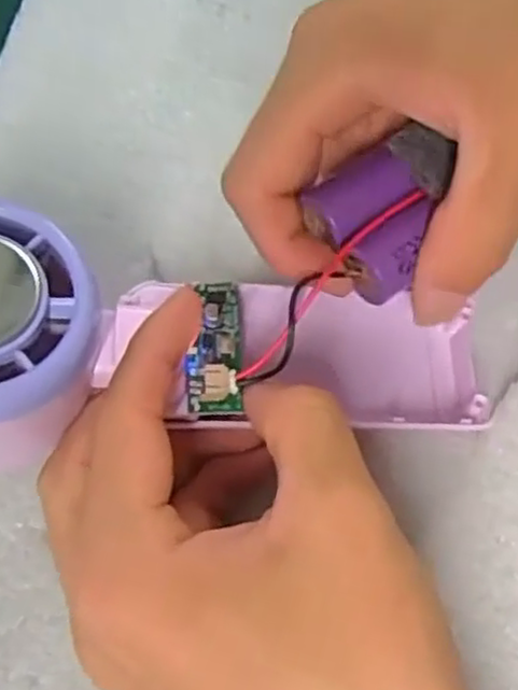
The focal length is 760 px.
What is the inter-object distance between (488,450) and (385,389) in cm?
3.6

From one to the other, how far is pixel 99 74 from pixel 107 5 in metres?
0.027

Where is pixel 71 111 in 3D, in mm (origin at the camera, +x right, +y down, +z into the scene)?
(-61, -77, 252)

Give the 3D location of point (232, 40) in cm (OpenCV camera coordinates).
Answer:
(-0.9, -10.5, 26.4)

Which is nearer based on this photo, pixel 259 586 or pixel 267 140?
pixel 259 586

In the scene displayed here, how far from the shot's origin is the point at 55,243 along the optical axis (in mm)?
186

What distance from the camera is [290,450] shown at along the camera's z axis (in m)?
0.172

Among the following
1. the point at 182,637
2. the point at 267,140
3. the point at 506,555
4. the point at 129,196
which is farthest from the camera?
the point at 129,196

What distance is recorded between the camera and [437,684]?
0.484 ft

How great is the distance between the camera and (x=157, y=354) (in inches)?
7.04

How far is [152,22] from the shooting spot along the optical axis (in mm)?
264

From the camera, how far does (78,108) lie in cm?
25.3

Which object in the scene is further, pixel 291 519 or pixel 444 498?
pixel 444 498

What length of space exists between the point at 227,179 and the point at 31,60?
10.6 centimetres

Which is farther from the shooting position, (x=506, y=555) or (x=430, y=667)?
(x=506, y=555)

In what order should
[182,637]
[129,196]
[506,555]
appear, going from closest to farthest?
[182,637]
[506,555]
[129,196]

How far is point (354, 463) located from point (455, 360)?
0.228 ft

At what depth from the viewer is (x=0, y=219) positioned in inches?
7.30

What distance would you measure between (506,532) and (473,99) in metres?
0.119

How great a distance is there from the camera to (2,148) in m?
0.248

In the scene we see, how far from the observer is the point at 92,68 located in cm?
25.9

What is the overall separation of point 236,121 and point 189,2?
1.86 inches

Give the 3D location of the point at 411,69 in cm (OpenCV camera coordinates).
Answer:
(3.5, -6.3, 17.5)
